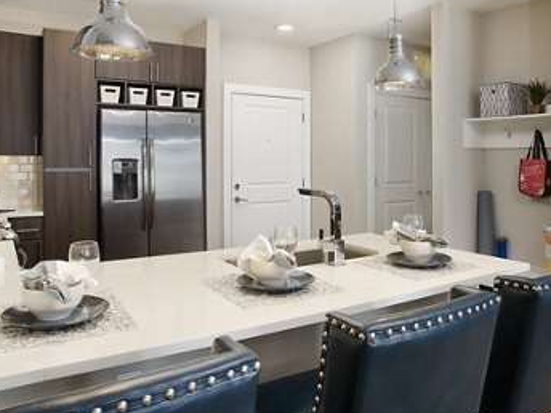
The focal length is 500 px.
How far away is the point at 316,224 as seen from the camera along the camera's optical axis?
549cm

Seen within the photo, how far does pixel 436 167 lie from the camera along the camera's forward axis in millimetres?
3942

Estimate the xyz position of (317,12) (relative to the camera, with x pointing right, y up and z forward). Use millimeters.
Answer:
(367, 1666, 4159)

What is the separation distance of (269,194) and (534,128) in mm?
2592

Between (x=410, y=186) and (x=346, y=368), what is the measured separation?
170 inches

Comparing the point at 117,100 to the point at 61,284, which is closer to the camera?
the point at 61,284

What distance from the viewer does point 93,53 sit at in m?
1.92

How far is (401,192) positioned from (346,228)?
689mm

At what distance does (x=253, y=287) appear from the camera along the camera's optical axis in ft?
5.50

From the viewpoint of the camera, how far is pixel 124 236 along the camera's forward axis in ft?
14.0

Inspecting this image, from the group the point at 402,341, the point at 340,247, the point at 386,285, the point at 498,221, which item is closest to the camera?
the point at 402,341

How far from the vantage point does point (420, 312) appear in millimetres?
1114

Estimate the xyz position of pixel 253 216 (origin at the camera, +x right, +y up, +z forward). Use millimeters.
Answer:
(-207, -99, 5123)

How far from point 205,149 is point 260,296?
317 cm

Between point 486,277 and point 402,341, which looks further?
point 486,277

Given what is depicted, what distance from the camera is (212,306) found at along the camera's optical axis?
1.51 m

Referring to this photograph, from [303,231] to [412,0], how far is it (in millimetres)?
2606

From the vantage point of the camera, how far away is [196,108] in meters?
4.56

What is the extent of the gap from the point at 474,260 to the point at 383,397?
1186 mm

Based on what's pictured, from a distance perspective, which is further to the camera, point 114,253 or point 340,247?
point 114,253

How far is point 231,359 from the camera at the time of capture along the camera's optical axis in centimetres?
88

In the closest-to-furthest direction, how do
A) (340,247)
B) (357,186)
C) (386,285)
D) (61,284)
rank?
(61,284), (386,285), (340,247), (357,186)

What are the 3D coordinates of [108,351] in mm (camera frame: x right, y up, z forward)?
(-375, -326, 1190)
